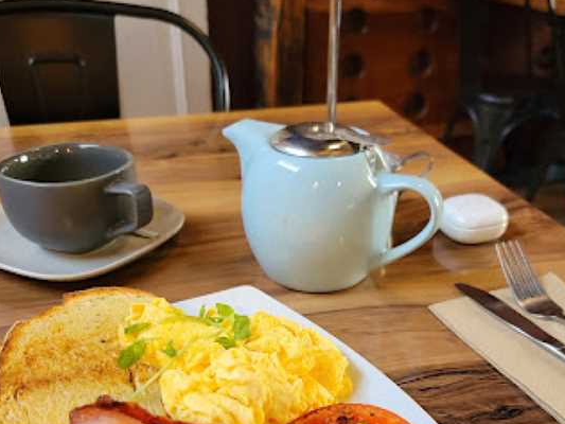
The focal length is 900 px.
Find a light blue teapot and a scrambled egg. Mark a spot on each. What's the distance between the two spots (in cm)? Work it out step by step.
Light blue teapot: pixel (322, 202), depth ≈ 52.9 cm
Scrambled egg: pixel (231, 368), depth ≈ 42.0 cm
Offset in the image plane ≈ 10.4 cm
Depth offset = 52.9 − 42.0 = 10.9 cm
Distance = √(offset in the image plane² + depth offset²) = √(10.4² + 10.9²) = 15.1 cm
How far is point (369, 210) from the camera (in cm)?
54.2
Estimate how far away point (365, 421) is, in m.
0.42
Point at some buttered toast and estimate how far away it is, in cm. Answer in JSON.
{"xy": [40, 402], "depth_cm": 42.9}
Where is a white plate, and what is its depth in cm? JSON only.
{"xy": [59, 265], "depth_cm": 57.3}
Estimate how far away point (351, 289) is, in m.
0.58
